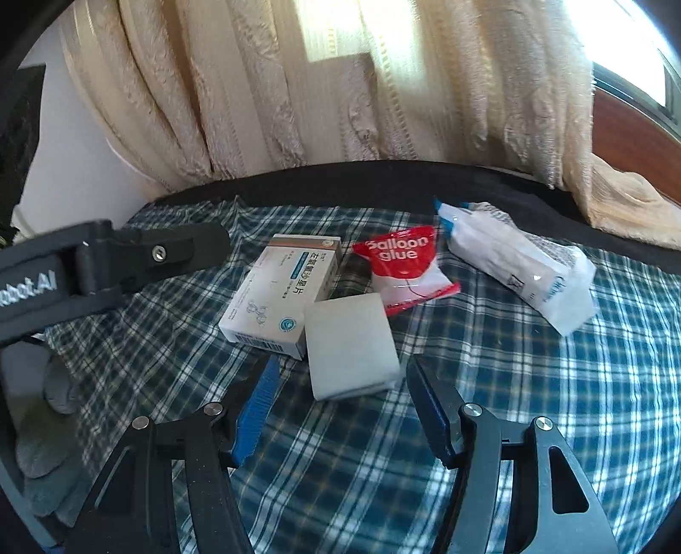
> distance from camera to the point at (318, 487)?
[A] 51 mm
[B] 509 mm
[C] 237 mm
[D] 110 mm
D
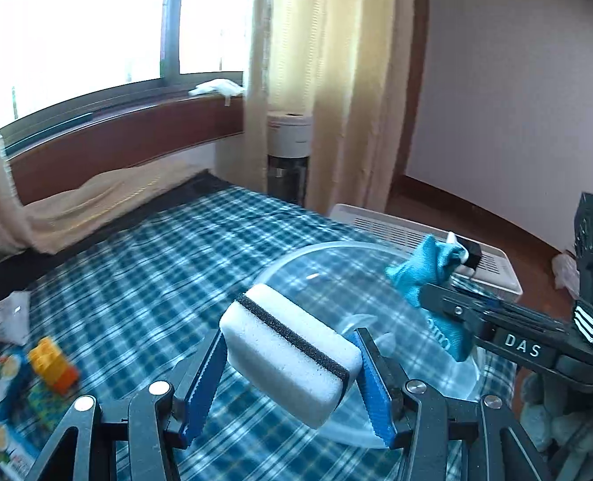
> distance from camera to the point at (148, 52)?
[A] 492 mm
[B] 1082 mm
A
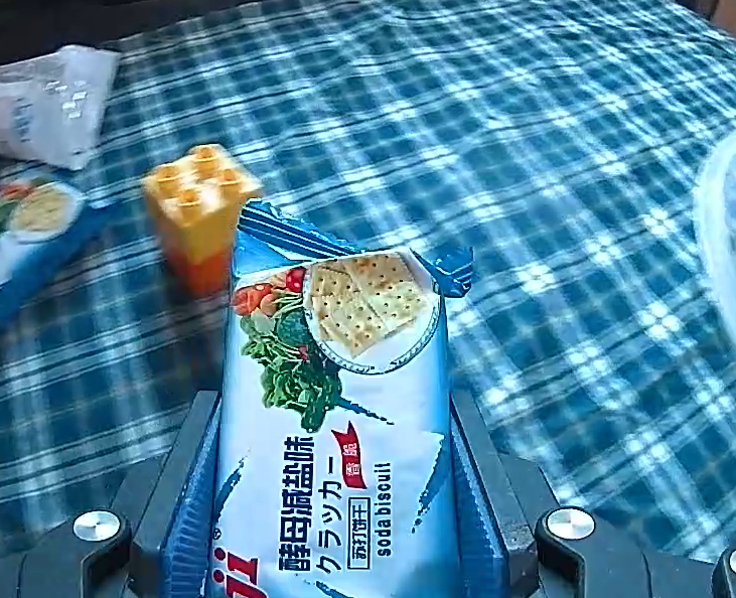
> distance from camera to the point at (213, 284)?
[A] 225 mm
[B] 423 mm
A
